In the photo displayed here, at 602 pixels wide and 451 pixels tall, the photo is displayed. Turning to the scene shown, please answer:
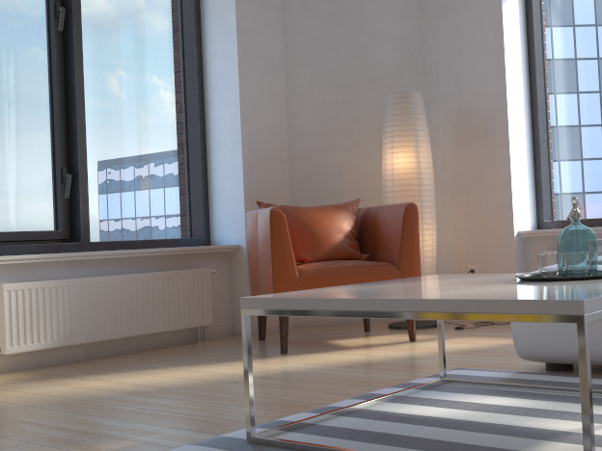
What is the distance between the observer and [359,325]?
233 inches

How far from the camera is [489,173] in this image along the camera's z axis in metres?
5.71

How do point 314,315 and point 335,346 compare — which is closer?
point 314,315

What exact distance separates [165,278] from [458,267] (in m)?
2.03

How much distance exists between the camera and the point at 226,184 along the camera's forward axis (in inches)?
227

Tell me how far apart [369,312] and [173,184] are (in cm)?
373

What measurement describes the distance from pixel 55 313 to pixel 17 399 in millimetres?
1002

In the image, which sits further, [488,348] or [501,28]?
[501,28]

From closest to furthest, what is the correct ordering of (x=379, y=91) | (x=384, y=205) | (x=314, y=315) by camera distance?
1. (x=314, y=315)
2. (x=384, y=205)
3. (x=379, y=91)

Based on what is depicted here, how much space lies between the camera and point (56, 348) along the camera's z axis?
187 inches

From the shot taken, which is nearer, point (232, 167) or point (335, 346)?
point (335, 346)

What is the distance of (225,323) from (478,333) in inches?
65.7

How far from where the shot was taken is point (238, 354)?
4.74 meters

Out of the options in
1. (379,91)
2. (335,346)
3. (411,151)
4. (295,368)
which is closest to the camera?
(295,368)

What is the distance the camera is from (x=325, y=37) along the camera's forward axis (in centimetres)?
602

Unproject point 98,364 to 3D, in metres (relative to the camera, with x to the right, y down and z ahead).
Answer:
(-1.07, 0.74, 4.63)

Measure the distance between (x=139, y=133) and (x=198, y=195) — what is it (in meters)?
0.58

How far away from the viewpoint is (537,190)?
5842 millimetres

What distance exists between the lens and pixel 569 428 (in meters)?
2.50

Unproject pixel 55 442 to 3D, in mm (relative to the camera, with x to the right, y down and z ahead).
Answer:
(-781, 694, 2801)

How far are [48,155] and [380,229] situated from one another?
2.00 metres

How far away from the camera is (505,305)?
1998 millimetres

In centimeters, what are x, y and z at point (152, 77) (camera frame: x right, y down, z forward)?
(-98, -98, 573)
